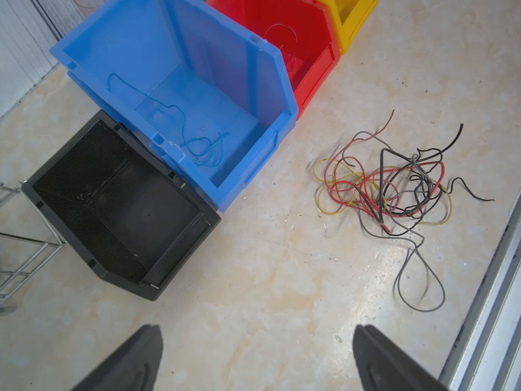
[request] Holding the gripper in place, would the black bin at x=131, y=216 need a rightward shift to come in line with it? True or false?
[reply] true
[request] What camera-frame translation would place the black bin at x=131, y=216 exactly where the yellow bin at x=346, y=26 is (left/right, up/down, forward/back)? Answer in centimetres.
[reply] right by 30.0, up by 25.5, forward by 1.5
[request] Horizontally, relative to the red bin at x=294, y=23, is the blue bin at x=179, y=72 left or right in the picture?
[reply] left
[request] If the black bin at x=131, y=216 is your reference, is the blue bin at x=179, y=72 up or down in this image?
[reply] up
